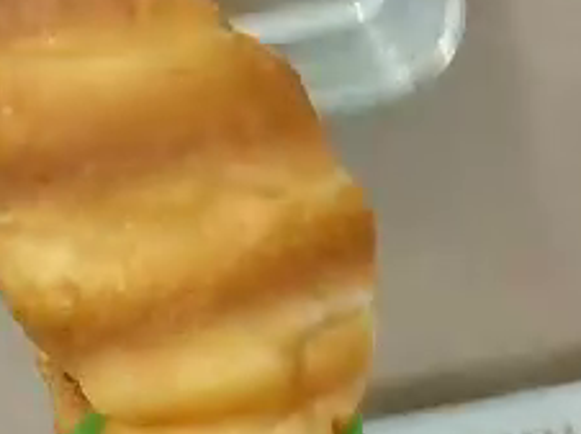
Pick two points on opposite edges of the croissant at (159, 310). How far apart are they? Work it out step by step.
Actual size: about 4.6 cm
Edges: (38, 352), (374, 238)
Size in pixels = sqrt((374 - 38)^2 + (352 - 238)^2) = 355 px
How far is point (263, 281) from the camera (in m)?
0.109
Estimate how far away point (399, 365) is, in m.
0.318
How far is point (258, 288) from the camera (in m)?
0.108
